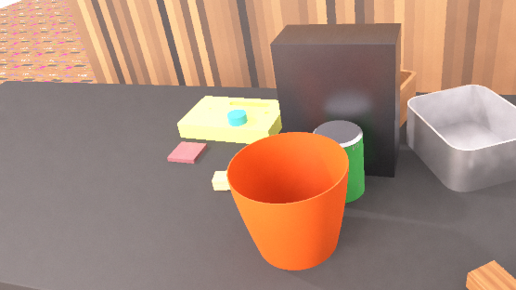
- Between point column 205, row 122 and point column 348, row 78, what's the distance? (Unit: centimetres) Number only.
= 35
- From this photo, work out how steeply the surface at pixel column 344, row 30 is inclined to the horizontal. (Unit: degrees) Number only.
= 0
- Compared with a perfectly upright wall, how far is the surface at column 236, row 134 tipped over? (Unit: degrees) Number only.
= 0
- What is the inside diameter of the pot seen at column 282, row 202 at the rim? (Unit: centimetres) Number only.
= 15
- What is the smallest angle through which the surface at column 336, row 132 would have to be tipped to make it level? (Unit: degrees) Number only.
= 0
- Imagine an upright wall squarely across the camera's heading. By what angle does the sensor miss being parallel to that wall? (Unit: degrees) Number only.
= 32
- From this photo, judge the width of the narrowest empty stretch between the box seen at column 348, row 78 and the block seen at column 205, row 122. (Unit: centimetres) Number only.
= 6
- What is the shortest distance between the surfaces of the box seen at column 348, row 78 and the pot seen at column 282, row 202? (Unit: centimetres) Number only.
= 8
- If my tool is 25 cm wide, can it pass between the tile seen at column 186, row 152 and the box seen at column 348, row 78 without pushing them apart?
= No.
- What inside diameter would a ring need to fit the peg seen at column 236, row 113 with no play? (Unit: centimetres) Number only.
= 4
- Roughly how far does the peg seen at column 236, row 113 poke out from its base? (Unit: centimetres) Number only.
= 2
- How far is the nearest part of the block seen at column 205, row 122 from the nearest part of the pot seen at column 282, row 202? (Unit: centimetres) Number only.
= 19
